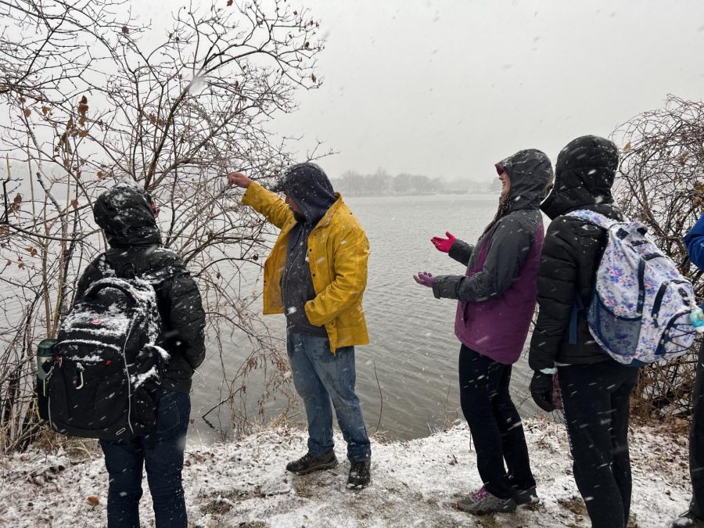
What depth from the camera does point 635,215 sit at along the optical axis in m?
4.29

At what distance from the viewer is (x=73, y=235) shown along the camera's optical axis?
3.27 m

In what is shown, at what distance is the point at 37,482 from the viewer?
9.46 ft

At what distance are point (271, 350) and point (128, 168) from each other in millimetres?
2093

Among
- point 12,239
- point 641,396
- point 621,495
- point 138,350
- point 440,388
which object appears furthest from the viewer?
point 440,388

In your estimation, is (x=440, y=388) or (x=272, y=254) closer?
(x=272, y=254)

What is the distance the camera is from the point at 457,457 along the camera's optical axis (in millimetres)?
3447

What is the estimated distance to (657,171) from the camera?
400 centimetres

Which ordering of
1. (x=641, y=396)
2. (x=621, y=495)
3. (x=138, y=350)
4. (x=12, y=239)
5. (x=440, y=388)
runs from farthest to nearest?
1. (x=440, y=388)
2. (x=641, y=396)
3. (x=12, y=239)
4. (x=621, y=495)
5. (x=138, y=350)

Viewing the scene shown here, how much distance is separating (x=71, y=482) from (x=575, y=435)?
321 cm

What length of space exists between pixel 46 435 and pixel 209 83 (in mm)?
3125

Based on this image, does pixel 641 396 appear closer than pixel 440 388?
Yes

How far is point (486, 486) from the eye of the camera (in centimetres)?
261

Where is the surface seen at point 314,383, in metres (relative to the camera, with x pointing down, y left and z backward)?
(0.81, 0.25, -2.89)

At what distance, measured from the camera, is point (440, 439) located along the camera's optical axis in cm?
397

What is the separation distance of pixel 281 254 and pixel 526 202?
62.2 inches

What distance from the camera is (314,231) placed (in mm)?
2666

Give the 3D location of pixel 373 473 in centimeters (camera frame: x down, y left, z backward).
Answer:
(149, -15, -303)

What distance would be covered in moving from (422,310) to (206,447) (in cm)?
836

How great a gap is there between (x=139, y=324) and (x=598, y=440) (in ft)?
6.96

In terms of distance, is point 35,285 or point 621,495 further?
point 35,285

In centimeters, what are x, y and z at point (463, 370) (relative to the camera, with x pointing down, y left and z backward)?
(61, -64, -247)

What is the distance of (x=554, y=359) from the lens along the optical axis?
6.47 feet
